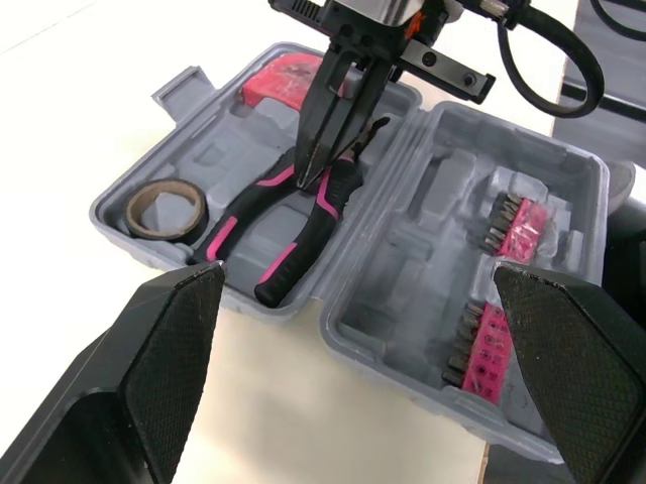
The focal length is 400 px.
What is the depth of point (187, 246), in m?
0.20
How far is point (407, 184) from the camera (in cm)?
23.7
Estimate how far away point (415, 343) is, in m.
0.19
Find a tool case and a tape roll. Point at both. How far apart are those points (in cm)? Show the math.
Tool case: pixel (398, 272), depth ≈ 21.1 cm
Tape roll: pixel (187, 234), depth ≈ 20.7 cm
Gap in the image plane ≈ 11.3 cm
Depth gap = 21.1 - 20.7 = 0.4 cm
Straight-line distance = √(gap in the image plane² + depth gap²) = √(11.3² + 0.4²) = 11.3 cm
